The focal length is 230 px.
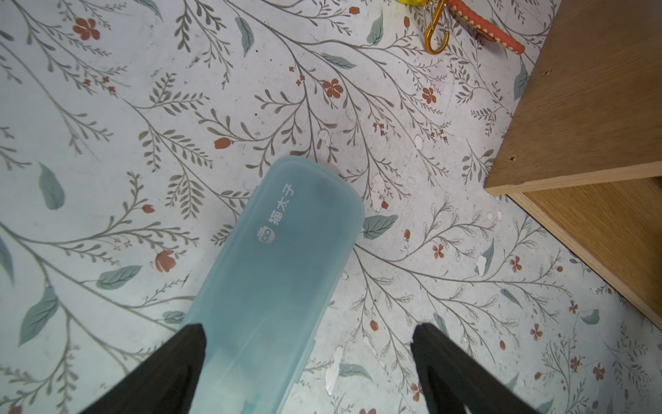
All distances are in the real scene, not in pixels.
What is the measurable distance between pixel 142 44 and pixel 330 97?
0.127m

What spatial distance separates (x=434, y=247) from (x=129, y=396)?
0.640ft

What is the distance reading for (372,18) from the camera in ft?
0.628

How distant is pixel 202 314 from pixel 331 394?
103 mm

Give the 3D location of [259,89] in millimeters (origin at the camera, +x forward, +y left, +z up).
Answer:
(165, 40, 77)

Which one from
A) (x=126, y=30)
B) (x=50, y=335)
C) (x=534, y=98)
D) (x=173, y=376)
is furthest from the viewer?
(x=534, y=98)

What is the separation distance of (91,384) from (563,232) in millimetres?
355

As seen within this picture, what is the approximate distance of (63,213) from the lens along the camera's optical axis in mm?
133

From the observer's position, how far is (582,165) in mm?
147

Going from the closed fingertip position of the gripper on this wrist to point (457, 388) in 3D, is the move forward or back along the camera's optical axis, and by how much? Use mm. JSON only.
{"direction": "back", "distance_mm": 26}

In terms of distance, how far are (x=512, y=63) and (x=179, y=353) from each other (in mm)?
330

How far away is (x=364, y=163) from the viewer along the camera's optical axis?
180 mm

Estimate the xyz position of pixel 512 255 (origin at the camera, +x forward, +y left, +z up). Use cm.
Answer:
(20.8, -17.8, -4.3)

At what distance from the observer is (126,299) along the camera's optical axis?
0.137m

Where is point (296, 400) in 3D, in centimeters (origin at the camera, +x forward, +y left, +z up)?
(15.5, 1.2, -12.3)

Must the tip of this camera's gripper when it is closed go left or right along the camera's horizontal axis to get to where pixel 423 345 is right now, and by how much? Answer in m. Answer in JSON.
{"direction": "right", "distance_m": 0.042}

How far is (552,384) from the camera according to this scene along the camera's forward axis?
0.680 feet

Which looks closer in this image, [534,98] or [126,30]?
[126,30]

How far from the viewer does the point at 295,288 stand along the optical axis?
0.146 meters

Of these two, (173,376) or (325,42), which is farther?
(325,42)

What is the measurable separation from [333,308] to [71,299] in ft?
0.511

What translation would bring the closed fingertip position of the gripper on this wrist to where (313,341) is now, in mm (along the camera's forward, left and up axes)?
(65, 1, -38)

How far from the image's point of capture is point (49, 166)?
0.133 metres

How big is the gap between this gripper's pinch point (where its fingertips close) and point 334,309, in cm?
7.5

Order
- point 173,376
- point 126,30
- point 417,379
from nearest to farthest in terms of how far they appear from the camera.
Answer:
point 173,376 → point 126,30 → point 417,379

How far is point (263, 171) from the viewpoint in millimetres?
162

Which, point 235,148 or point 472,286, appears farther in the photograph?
point 472,286
